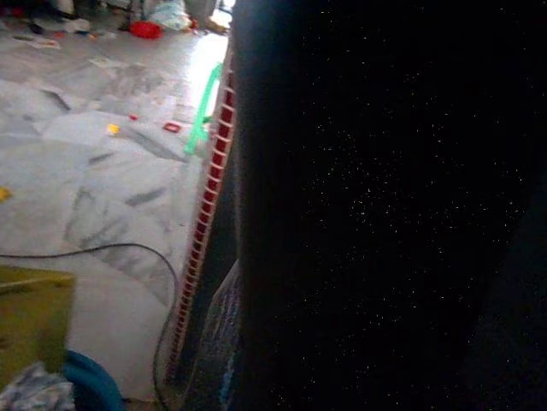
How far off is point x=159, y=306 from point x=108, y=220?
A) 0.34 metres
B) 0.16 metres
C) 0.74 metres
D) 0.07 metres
A
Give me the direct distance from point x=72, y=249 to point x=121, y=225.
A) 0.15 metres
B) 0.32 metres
A
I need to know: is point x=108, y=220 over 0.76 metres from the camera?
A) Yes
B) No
A
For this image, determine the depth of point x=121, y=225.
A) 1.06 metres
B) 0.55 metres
A
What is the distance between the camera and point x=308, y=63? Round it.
0.05 metres.
